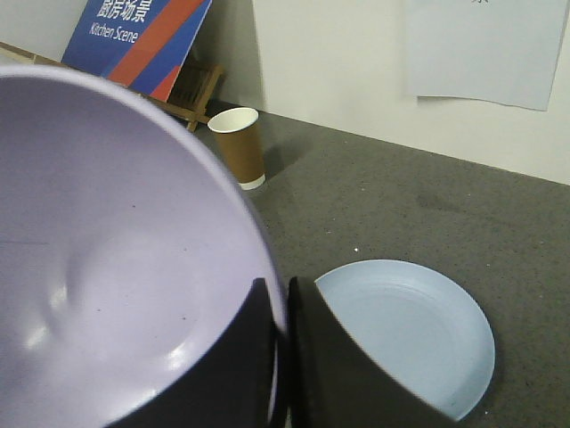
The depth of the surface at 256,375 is 71 millimeters.
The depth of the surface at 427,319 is 507 millimeters.
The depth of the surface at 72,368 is 155 millimeters.
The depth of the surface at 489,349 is 448 millimeters.
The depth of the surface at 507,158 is 709 millimeters.
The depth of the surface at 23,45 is 1139 millimeters.
